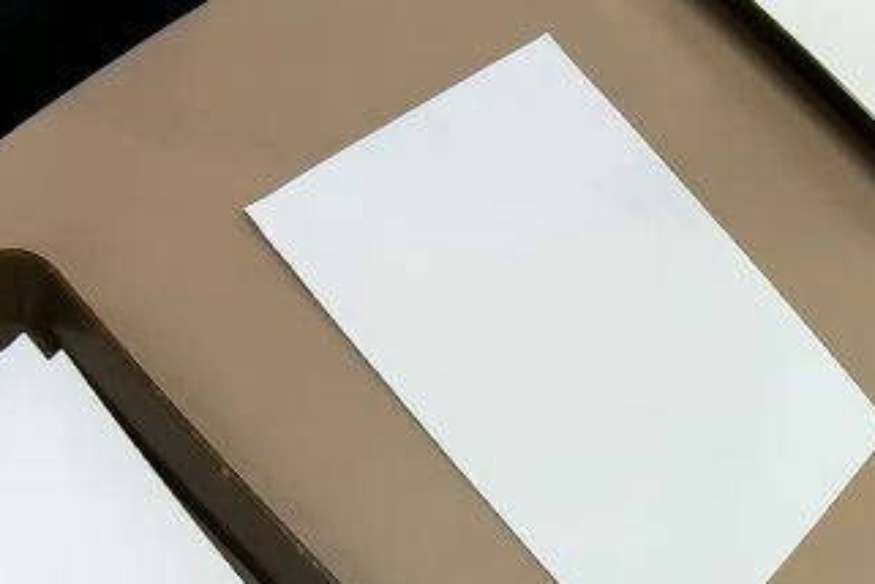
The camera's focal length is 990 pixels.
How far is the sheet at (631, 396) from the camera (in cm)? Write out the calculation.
Physical size ≈ 29.4 cm
Endpoints: (392, 122), (778, 564)
Size in the image = sqrt((778 - 392)^2 + (564 - 122)^2) = 587 px
Depth = focal length * physical size / size in the image = 990 * 29.4 / 587 = 49.6 cm
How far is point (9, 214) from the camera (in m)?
0.397
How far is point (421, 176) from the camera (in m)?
0.478
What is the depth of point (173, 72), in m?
0.450
